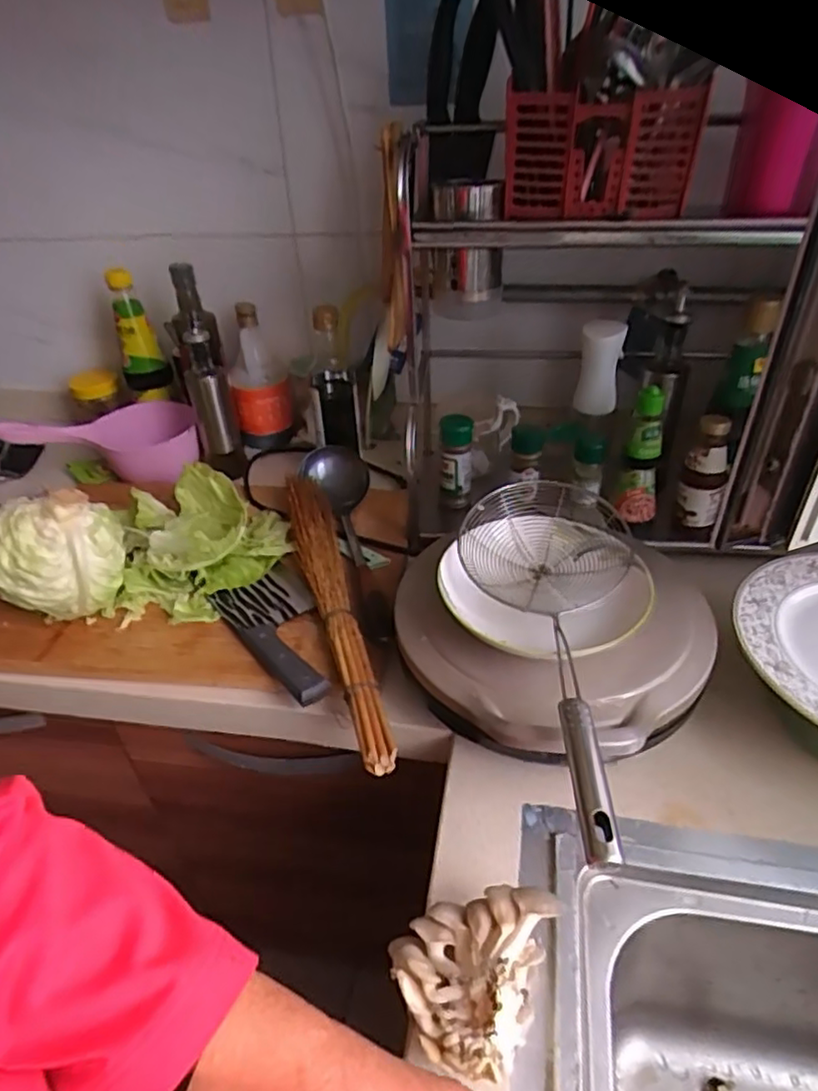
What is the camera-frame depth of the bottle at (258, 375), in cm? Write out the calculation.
Edges: (241, 302), (274, 448)
True size across the view: about 23.5 cm
Apparent size = sqrt((274 - 241)^2 + (448 - 302)^2) = 150 px
Focal length: about 640 px
Distance = focal length * true size / apparent size = 640 * 23.5 / 150 = 100.3 cm
